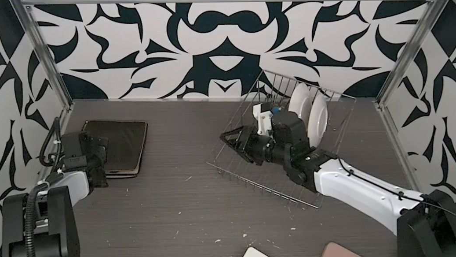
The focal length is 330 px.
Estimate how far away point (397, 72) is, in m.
1.177
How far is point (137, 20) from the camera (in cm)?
104.5
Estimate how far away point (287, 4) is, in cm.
101.4
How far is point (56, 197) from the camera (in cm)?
50.9
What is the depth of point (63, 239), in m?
0.490
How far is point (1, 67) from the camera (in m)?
0.913
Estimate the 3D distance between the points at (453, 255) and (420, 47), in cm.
82.9
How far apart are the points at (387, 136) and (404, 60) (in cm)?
26.3
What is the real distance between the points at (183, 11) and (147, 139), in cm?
42.7
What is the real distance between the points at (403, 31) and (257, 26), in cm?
46.7
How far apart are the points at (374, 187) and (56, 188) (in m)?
0.511
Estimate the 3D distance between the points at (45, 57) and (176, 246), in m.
0.754
